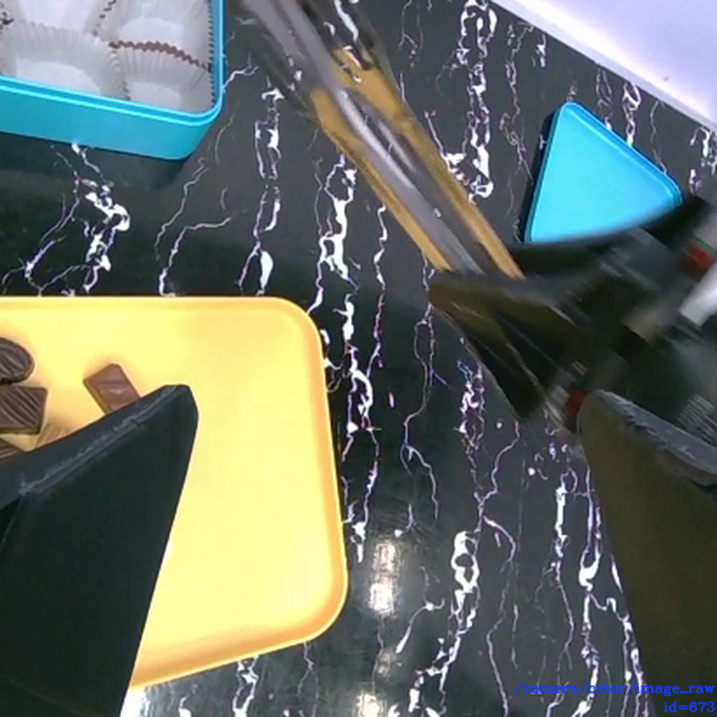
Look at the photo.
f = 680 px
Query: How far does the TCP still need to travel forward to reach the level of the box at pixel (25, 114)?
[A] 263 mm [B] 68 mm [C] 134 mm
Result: A
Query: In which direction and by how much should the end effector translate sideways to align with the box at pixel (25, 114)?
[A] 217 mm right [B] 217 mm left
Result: B
